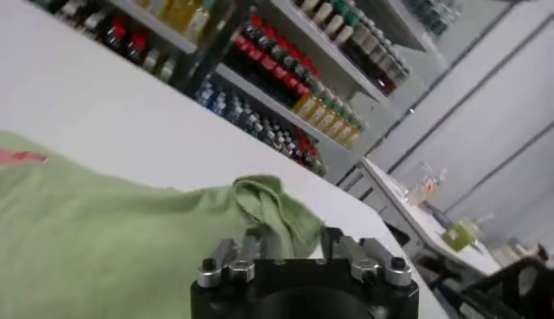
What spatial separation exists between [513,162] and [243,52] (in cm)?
299.0

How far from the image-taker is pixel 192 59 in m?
1.11

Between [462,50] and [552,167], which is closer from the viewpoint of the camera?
[462,50]

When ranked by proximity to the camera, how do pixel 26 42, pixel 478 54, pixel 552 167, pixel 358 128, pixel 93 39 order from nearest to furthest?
pixel 26 42
pixel 93 39
pixel 358 128
pixel 478 54
pixel 552 167

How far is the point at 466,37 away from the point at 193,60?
50.65 inches

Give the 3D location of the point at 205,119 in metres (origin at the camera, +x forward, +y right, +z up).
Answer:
(0.510, -0.128, 0.080)

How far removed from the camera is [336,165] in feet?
5.57

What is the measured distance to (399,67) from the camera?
144.9cm

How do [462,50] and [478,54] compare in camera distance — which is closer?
[462,50]

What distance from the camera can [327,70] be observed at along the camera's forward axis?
1.67 metres

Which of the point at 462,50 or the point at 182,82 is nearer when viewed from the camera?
the point at 182,82

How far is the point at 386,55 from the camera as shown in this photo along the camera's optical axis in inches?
55.00

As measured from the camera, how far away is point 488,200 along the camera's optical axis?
301.0cm

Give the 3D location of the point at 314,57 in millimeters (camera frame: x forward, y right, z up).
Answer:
(1592, 209, 593)

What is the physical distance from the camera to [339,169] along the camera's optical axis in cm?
166.9

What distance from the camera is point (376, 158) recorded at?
253.9 cm

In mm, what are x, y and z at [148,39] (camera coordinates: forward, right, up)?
(1209, -549, 530)

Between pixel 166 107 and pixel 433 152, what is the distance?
2.71m

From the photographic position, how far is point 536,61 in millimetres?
2297

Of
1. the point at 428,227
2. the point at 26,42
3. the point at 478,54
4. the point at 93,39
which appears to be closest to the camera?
the point at 26,42

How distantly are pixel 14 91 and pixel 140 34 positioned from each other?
1061 mm

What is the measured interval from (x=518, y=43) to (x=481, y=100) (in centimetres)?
46.6

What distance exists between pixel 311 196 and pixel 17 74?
1.525 ft
